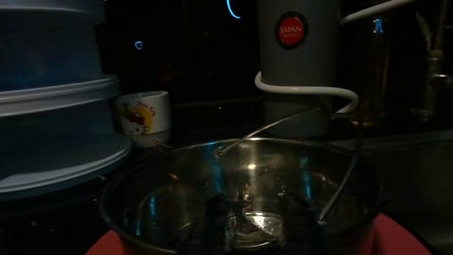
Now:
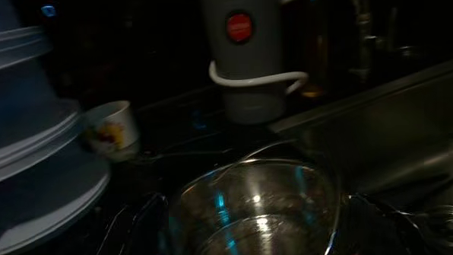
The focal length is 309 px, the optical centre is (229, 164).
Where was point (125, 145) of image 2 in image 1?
[152, 130]
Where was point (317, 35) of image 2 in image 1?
[376, 59]
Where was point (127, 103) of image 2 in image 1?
[166, 92]
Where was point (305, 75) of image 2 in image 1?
[354, 96]
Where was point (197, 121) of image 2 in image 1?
[233, 129]
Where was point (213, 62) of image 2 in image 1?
[260, 72]
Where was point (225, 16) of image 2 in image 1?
[279, 18]
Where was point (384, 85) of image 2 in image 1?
[448, 130]
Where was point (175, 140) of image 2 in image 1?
[204, 139]
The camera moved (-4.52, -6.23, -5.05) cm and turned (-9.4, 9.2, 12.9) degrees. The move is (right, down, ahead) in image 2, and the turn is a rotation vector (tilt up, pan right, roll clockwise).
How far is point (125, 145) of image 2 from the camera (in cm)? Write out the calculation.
In image 1: (152, 130)
Lens distortion: small
Corrected for the turn = (152, 130) rotated by (9.4, -9.2, -12.9) degrees = (82, 100)
Disparity in y = 100 - 145 = -45 px
Pixels from centre = 100 - 164 = -64 px
Depth = (focal length * move down - pixels from centre * move ahead) / disparity = (309 * (-6.23) - (-64) * (-5.05)) / (-45) = (-1925.07 - 323.2) / (-45) = -2248.27 / (-45) = 50.0 cm
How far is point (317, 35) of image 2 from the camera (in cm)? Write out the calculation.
In image 1: (376, 59)
Lens distortion: small
Corrected for the turn = (376, 59) rotated by (9.4, -9.2, -12.9) degrees = (296, -19)
Disparity in y = -19 - 35 = -54 px
Pixels from centre = -19 - 164 = -183 px
Depth = (focal length * move down - pixels from centre * move ahead) / disparity = (309 * (-6.23) - (-183) * (-5.05)) / (-54) = (-1925.07 - 924.15) / (-54) = -2849.22 / (-54) = 52.8 cm
